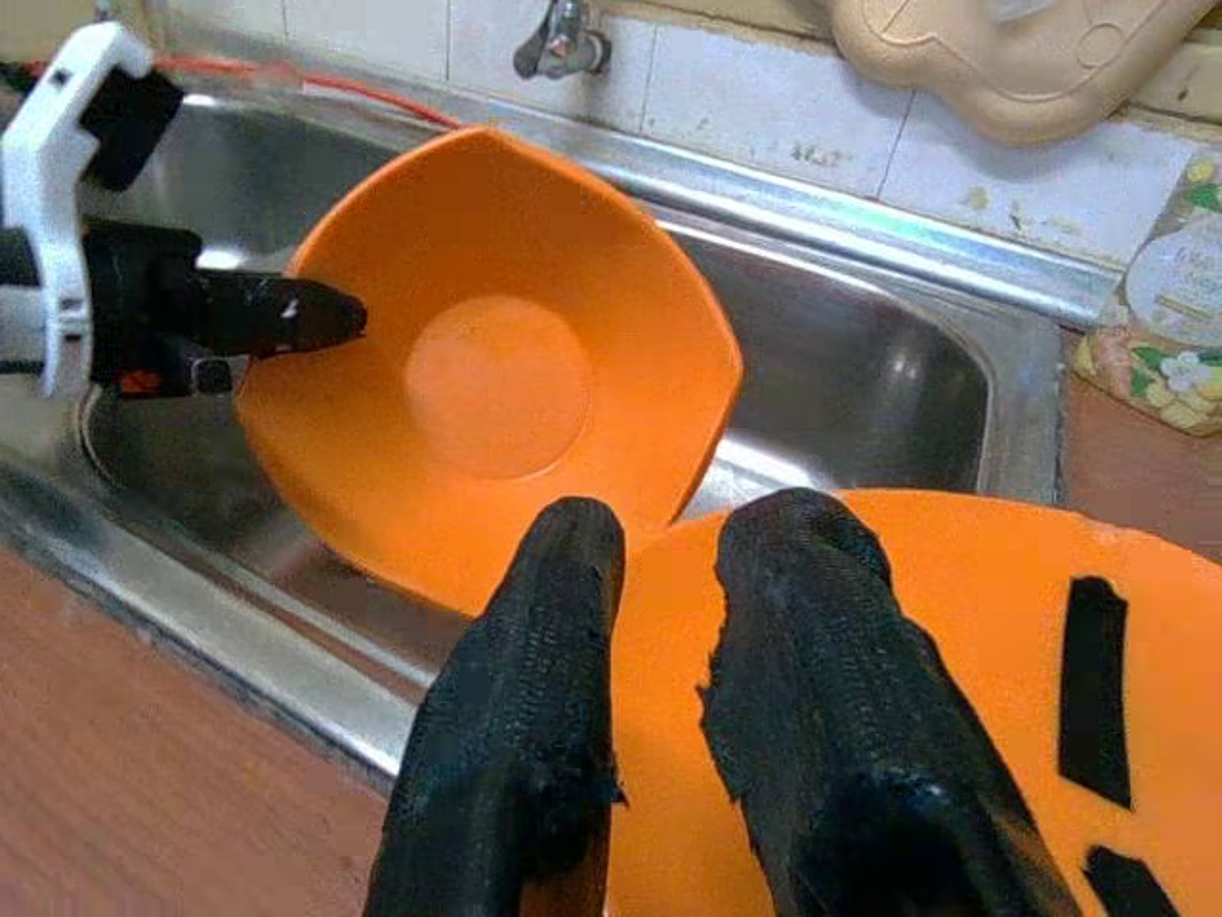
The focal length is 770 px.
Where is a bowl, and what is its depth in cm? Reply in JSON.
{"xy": [480, 383], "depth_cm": 35.6}
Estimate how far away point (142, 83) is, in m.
0.254
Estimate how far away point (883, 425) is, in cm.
47.5
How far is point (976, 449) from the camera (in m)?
0.346
